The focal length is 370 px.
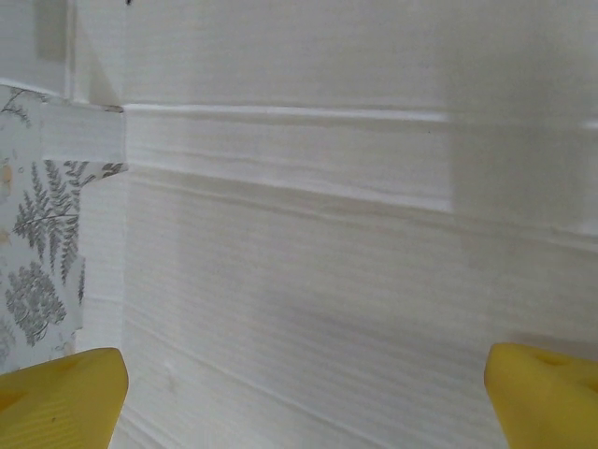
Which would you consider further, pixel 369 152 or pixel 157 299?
pixel 157 299

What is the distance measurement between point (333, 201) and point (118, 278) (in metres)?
0.126

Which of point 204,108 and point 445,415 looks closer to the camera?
point 445,415

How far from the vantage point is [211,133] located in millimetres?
145

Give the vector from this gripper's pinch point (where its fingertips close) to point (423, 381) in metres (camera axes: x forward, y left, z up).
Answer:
(0.018, -0.036, -0.013)

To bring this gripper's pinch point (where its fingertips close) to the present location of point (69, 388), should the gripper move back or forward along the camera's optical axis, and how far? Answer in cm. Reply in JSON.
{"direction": "back", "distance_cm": 2.0}

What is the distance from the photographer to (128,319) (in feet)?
0.602

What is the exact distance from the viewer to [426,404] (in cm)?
11.2

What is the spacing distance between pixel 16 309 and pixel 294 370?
223 mm

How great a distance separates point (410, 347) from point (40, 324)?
23.5 cm

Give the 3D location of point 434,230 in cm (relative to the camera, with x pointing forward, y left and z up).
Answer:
(10.6, -3.9, -0.2)

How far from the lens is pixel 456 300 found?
0.345ft

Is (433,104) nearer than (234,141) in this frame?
Yes

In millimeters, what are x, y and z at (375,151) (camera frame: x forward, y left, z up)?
(113, -23, 23)

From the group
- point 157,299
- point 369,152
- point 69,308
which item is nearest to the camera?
point 369,152

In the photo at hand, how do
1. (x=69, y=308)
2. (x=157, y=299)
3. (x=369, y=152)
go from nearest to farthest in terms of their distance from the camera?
(x=369, y=152) < (x=157, y=299) < (x=69, y=308)

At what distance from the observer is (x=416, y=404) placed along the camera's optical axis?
11.4 centimetres

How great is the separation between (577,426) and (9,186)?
0.302 m

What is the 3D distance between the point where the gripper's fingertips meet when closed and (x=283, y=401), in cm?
5.7

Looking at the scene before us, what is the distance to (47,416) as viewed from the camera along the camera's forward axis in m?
0.067

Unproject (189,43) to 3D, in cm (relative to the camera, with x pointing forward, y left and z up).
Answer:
(14.8, 4.6, 7.4)

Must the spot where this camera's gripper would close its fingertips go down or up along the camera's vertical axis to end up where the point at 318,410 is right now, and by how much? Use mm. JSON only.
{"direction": "down", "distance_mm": 32}

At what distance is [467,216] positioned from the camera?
0.334ft

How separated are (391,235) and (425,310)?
0.081ft

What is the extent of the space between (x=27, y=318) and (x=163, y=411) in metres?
0.135

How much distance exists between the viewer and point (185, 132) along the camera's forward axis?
153 mm

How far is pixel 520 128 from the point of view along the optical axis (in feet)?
0.307
